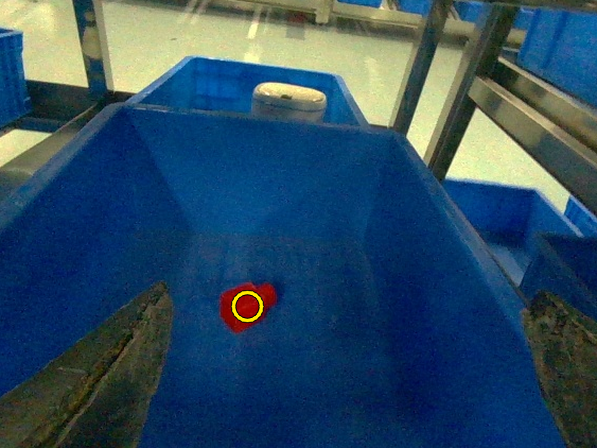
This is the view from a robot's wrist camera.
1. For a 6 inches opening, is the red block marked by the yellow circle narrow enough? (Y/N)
Y
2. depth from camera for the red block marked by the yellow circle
Along the camera's viewing axis, the red block marked by the yellow circle is 17.2 inches out.
